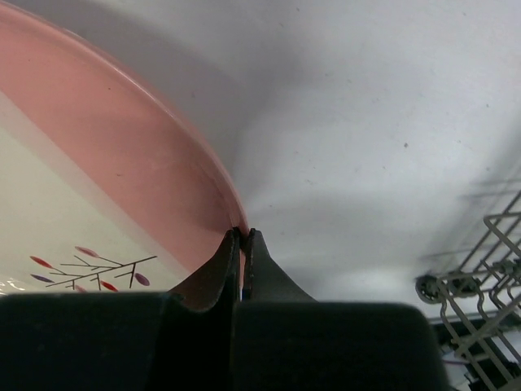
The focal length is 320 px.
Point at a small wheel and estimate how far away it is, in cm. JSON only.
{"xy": [427, 289], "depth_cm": 37.3}
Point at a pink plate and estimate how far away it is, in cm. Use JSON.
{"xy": [118, 199], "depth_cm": 15.8}
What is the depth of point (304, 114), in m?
0.198
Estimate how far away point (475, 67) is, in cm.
20.6
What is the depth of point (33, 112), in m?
0.132
